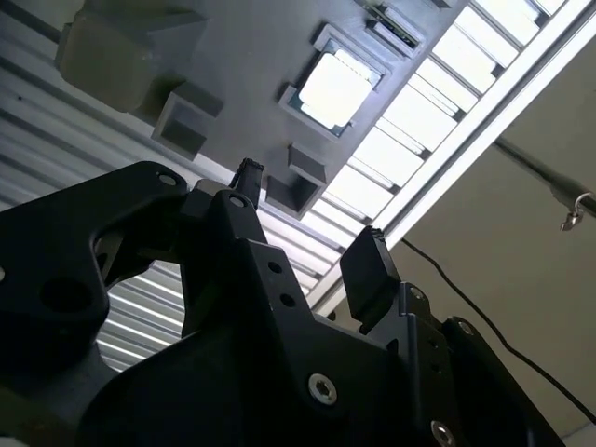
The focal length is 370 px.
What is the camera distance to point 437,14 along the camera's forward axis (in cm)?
24.8

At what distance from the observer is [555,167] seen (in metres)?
1.216

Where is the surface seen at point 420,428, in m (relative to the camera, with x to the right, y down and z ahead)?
(0.022, 0.037, 0.065)

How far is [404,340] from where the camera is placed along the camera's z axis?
0.092 metres

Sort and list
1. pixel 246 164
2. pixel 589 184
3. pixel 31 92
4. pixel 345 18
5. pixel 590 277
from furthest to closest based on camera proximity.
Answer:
pixel 590 277, pixel 589 184, pixel 31 92, pixel 345 18, pixel 246 164

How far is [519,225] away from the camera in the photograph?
4.222 feet

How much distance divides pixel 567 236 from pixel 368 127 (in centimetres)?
138.1

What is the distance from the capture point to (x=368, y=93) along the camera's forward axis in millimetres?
275

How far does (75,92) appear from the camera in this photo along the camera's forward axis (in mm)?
280

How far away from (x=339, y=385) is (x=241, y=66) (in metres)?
0.251

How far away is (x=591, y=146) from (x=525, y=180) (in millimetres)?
234

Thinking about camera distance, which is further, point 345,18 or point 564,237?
point 564,237

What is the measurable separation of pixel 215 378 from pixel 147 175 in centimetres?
6.0

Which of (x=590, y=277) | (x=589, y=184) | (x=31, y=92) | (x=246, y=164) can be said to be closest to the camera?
(x=246, y=164)

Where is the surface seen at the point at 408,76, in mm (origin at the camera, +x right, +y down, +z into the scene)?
(83, -109, 272)

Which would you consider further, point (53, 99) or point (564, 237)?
point (564, 237)

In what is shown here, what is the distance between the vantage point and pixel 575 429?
213.8 cm

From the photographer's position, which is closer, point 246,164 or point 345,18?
point 246,164

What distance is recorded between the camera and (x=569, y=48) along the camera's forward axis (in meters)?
0.267

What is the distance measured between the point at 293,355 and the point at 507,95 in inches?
12.08

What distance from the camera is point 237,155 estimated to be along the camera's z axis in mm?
303

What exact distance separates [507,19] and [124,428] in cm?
32.3

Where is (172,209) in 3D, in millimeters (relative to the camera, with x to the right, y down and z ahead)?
(-34, -4, 99)
